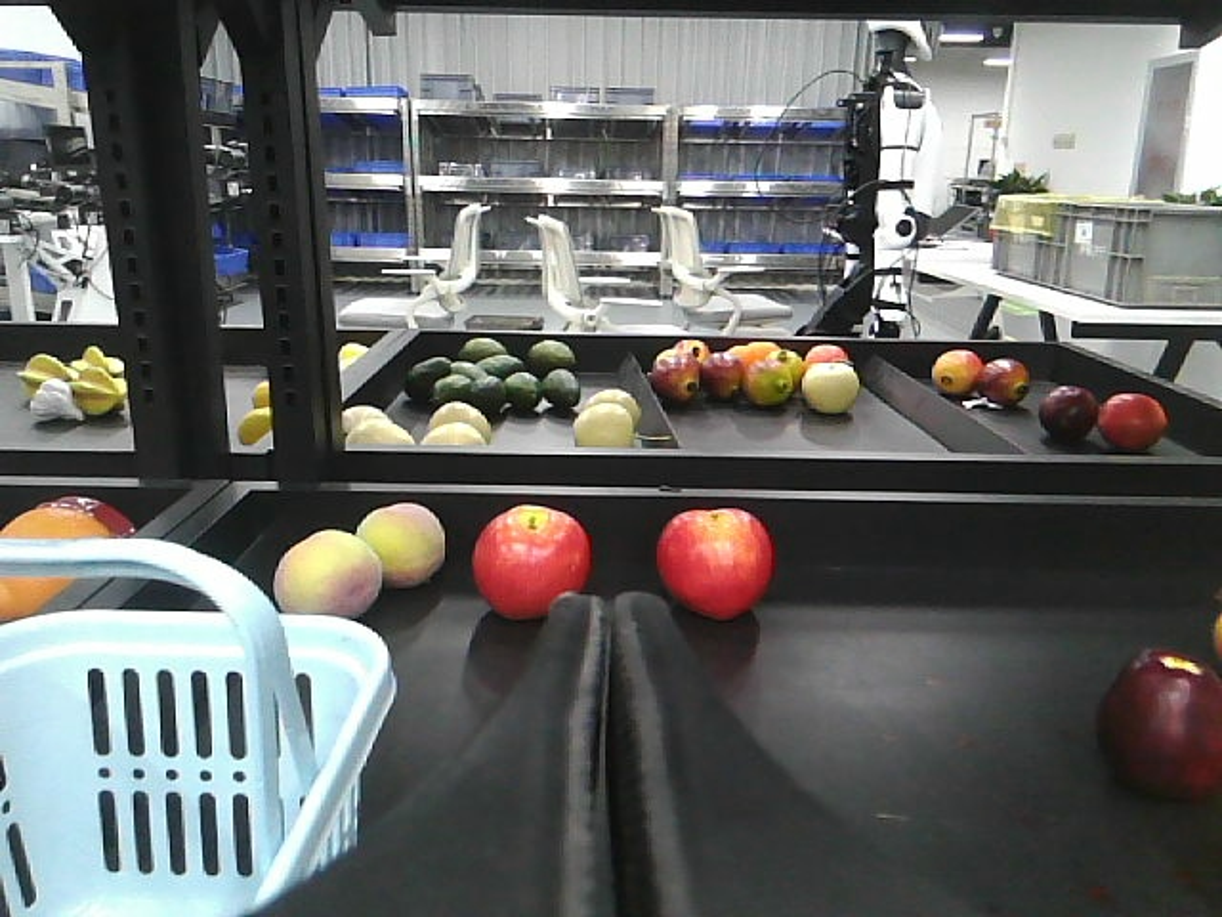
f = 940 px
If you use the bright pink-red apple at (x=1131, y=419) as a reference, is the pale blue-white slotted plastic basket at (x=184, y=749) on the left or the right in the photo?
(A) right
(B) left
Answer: B
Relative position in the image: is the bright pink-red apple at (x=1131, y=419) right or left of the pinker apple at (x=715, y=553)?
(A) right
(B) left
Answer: A
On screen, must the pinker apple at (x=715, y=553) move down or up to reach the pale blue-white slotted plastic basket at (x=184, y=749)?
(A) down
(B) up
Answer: A
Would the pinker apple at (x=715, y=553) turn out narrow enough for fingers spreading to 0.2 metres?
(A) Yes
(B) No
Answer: A
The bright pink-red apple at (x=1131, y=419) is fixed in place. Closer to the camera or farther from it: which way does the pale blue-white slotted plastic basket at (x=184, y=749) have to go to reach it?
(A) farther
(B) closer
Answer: A
